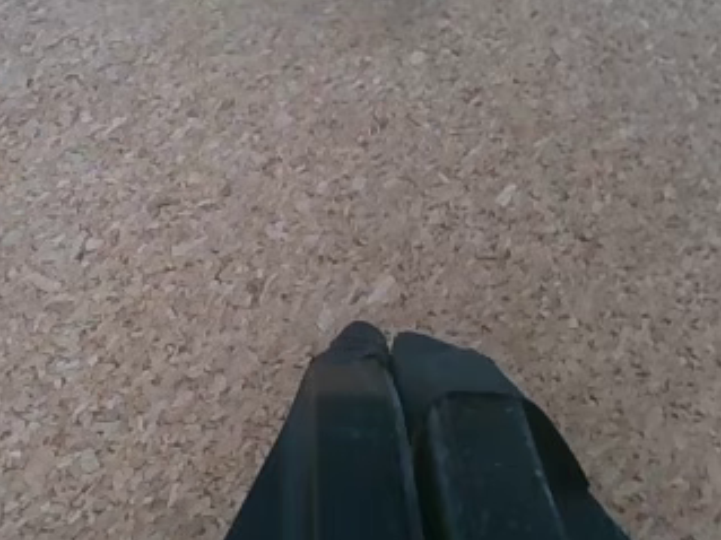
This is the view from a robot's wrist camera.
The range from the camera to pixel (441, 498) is 68 mm.
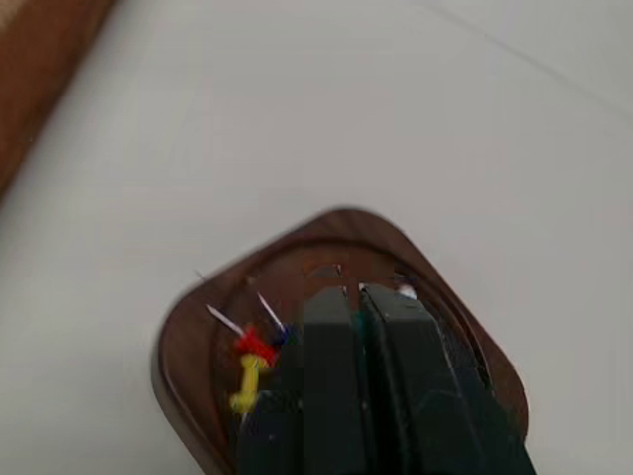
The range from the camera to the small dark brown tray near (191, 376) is 128 mm.
